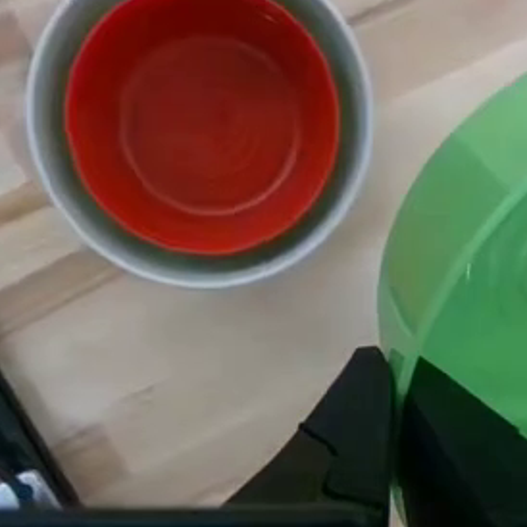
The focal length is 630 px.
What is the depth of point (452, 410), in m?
0.081
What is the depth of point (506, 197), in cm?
8.5
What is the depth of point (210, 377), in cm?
37.7
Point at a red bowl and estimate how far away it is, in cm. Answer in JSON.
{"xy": [200, 91], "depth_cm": 34.6}
